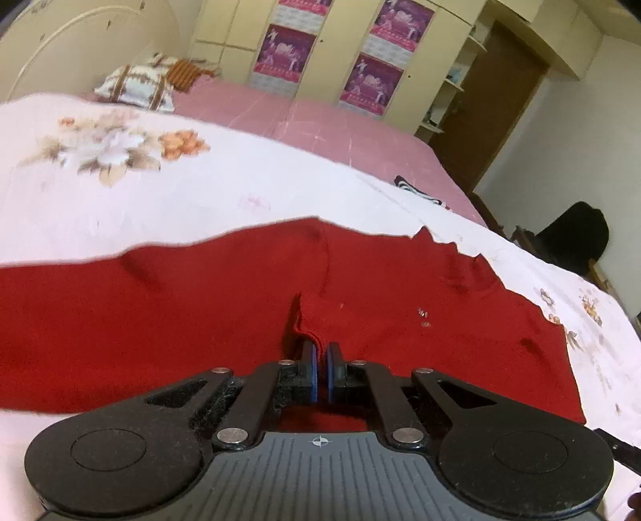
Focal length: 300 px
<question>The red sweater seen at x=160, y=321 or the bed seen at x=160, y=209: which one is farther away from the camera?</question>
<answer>the bed</answer>
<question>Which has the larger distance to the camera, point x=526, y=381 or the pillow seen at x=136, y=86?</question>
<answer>the pillow seen at x=136, y=86</answer>
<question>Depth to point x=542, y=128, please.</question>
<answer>221.3 cm</answer>
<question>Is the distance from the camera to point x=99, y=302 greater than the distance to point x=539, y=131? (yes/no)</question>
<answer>no</answer>
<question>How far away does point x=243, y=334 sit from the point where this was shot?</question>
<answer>17.6 cm</answer>
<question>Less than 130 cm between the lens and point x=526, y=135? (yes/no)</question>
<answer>no</answer>
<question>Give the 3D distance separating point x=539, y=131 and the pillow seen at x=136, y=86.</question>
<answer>347.3 cm</answer>
